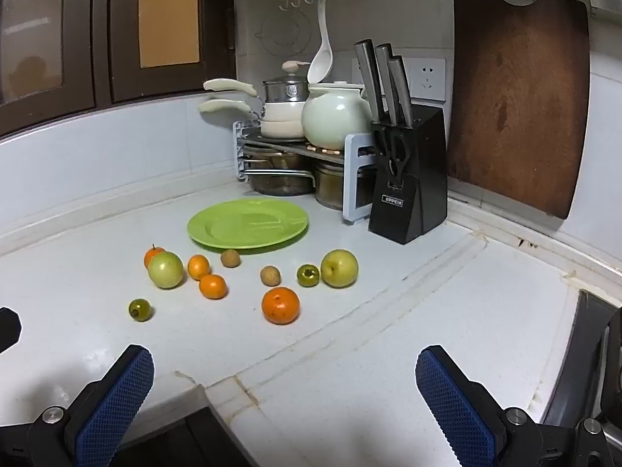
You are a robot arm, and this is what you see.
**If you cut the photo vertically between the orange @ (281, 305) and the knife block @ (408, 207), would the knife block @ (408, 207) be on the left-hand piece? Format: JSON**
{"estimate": "no"}

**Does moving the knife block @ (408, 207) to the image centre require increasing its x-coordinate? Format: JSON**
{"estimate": "no"}

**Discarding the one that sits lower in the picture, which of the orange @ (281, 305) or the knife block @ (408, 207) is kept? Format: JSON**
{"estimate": "the knife block"}

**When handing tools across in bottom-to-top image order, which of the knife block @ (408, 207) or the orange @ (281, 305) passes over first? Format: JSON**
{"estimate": "the orange"}

